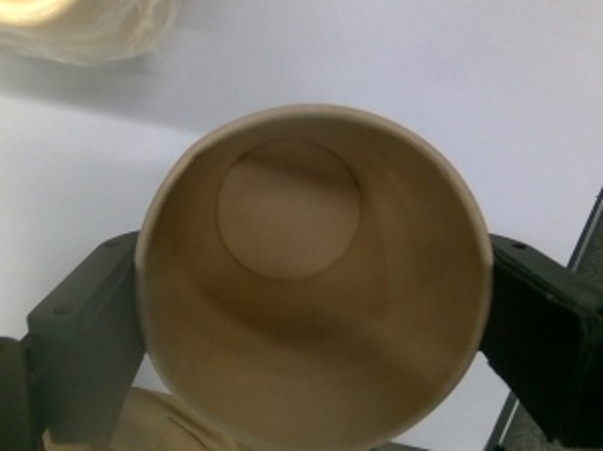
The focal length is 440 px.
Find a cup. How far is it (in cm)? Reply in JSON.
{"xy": [316, 280], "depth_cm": 17.7}
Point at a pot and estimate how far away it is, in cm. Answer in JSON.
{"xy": [34, 20], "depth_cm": 14.7}
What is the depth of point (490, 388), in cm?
37.5
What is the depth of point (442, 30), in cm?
29.7
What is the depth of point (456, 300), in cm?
9.4
